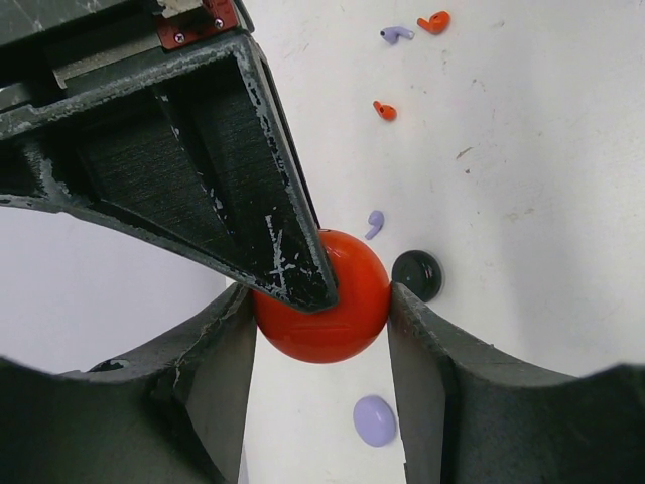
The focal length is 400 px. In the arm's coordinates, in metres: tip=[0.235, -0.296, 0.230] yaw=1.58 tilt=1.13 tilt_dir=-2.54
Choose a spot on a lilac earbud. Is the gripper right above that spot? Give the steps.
Lilac earbud: pixel (390, 34)
Going straight down, the gripper lands at: (323, 293)
Error right in the image ≈ -0.136 m, after correcting for the viewing angle (in raw pixels, the point is right of the landing spot)
Error up in the image ≈ 0.210 m
Image right, in the arm's axes = (cos(yaw), sin(yaw)) = (cos(1.58), sin(1.58)) = (-0.009, 1.000)
Image up, in the arm's axes = (-sin(yaw), cos(yaw)) = (-1.000, -0.009)
Move = error right · image right + error up · image up = -0.136 · (-0.009, 1.000) + 0.210 · (-1.000, -0.009) = (-0.209, -0.138) m
New position = tip + move = (0.235, -0.296) + (-0.209, -0.138) = (0.026, -0.434) m
Distance to move = √((-0.209)² + (-0.138)²) = 0.250 m
Lined up (within 0.02 m)? 0.250 ≥ 0.02, so no
